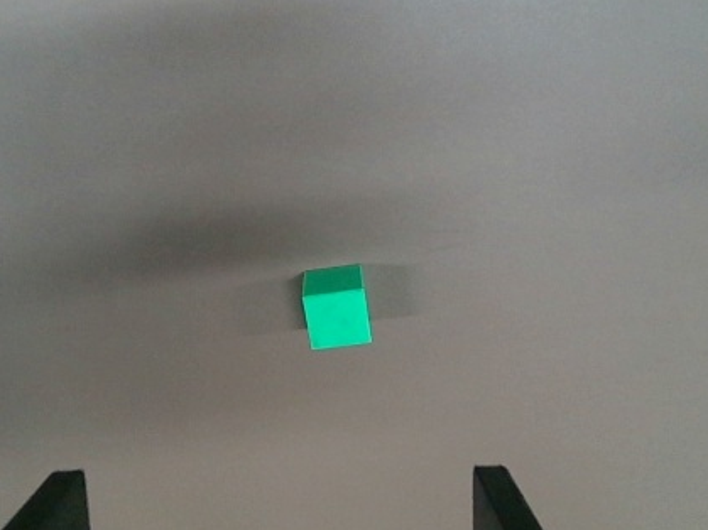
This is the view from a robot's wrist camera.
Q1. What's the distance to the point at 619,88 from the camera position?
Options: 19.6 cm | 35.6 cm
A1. 35.6 cm

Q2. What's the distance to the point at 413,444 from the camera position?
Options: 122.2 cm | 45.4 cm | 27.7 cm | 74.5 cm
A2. 45.4 cm

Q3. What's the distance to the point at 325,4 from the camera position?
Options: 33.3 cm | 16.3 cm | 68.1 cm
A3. 33.3 cm

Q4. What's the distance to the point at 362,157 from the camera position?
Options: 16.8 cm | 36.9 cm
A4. 36.9 cm

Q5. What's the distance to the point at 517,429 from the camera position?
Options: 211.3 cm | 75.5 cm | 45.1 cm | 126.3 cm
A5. 45.1 cm

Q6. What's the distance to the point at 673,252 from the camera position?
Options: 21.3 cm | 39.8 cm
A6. 39.8 cm

